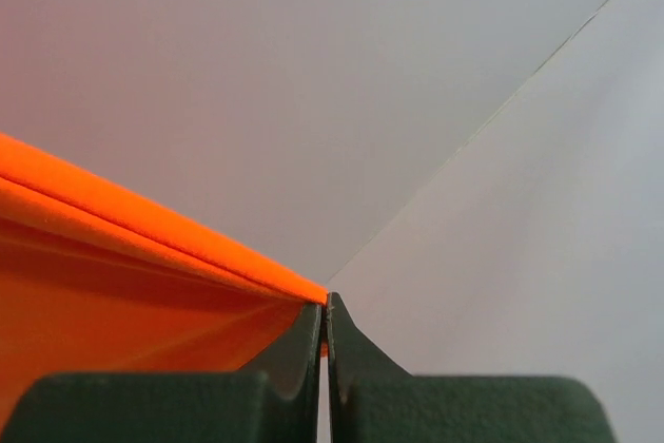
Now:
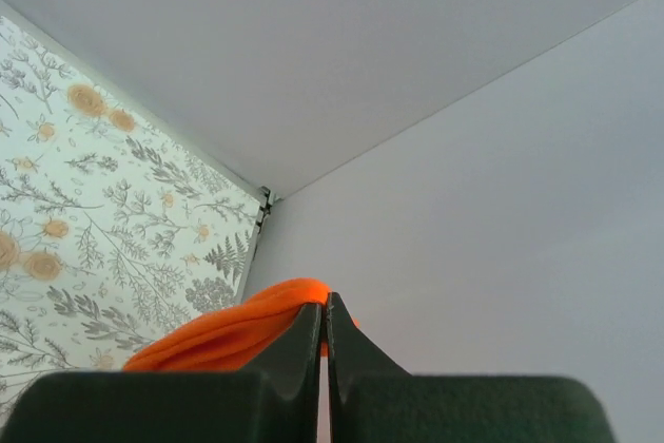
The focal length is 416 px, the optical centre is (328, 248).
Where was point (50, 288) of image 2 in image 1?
out of view
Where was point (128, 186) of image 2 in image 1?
out of view
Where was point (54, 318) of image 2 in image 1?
out of view
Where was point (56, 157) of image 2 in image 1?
out of view
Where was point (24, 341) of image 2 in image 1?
out of view
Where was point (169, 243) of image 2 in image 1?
out of view
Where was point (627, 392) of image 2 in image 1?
out of view
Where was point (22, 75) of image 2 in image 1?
out of view
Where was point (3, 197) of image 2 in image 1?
out of view
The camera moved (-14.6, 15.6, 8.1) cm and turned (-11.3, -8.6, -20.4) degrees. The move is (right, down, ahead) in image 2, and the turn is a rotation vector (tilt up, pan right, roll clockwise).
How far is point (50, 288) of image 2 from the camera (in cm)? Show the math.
In image 1: out of view, so can't triangulate
Depth ≈ 37.1 cm
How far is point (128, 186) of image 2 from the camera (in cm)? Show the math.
In image 1: out of view, so can't triangulate
Depth ≈ 46.4 cm
